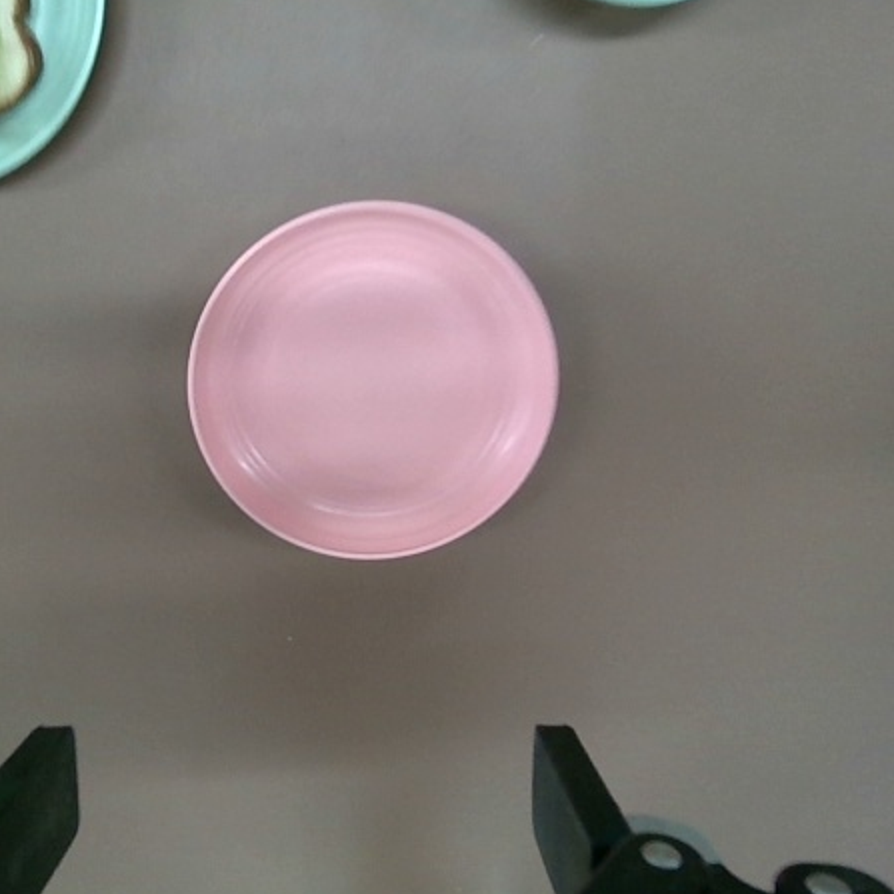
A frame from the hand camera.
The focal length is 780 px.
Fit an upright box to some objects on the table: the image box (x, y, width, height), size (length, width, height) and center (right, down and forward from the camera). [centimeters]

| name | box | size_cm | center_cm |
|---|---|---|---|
| pink plate | [188, 202, 370, 356] | [19.2, 19.1, 2.0] | [-4.0, -3.3, 42.5] |

